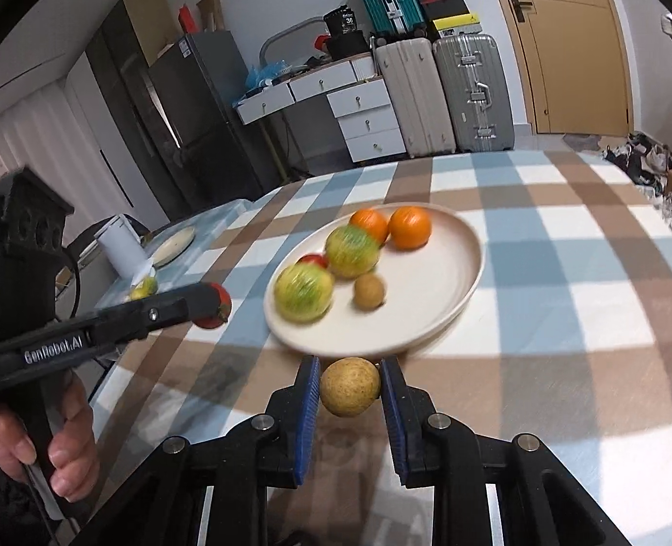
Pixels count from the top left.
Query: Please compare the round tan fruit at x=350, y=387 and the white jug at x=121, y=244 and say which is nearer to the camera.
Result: The round tan fruit.
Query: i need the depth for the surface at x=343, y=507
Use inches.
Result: That's 5.2 in.
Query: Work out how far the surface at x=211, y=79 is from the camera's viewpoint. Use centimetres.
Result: The surface at x=211, y=79 sits about 159.2 cm away.
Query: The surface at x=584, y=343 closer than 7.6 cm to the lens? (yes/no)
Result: No.
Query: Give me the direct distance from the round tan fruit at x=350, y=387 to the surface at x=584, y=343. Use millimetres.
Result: About 171 mm.
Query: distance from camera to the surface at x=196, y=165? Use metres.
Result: Approximately 2.118 m.
